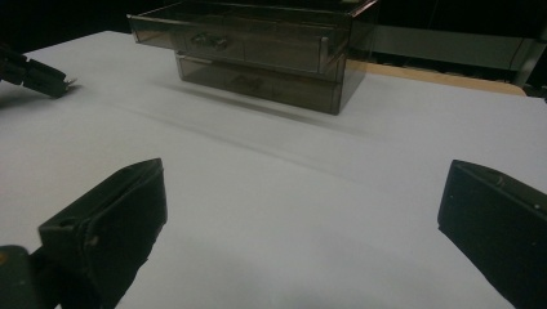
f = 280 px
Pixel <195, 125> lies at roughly 307 millimetres from the camera.
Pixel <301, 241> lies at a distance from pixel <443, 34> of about 1669 millimetres.
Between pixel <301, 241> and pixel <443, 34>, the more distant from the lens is pixel <443, 34>.
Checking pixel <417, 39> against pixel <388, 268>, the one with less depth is pixel <388, 268>.
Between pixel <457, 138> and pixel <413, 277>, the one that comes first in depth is pixel <413, 277>.
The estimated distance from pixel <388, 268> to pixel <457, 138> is 179 millimetres.
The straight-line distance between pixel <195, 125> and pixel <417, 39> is 1609 millimetres.
